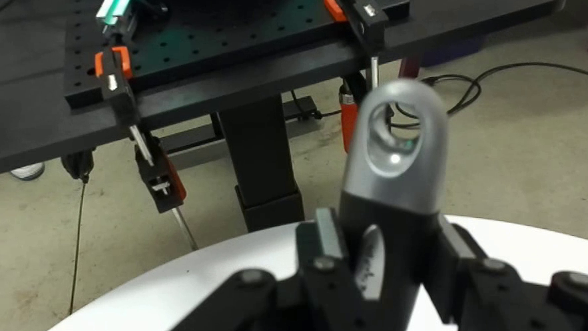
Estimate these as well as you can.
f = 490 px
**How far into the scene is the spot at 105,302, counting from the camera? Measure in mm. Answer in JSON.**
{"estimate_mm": 443}

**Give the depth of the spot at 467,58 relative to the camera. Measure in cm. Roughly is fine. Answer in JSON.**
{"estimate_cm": 189}

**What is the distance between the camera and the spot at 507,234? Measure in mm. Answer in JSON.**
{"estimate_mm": 460}

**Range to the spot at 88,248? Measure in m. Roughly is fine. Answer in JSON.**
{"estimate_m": 1.36}

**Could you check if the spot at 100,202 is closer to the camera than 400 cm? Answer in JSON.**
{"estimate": true}

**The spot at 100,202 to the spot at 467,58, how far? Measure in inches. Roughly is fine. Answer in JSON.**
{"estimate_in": 56}

